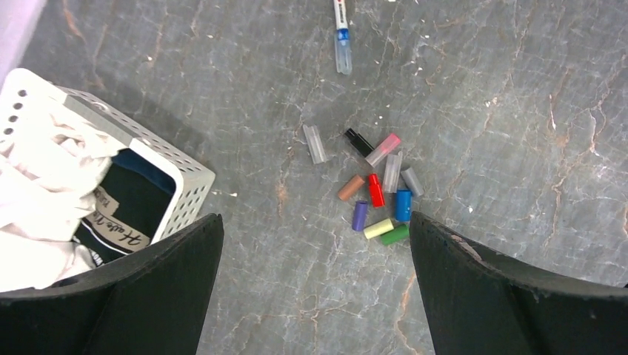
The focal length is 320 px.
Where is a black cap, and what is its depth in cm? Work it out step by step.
Location: (363, 146)
Edge pixels: (346, 130), (369, 153)
Apparent size = sqrt((369 - 346)**2 + (153 - 130)**2) = 33 px
True size ~ 3.4 cm
Distance from the camera = focal length * true size / apparent size = 320 * 3.4 / 33 = 33.0 cm
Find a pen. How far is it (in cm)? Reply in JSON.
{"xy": [343, 48], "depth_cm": 32.4}
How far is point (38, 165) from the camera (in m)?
0.31
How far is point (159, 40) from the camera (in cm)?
36.3
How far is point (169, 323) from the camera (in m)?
0.10
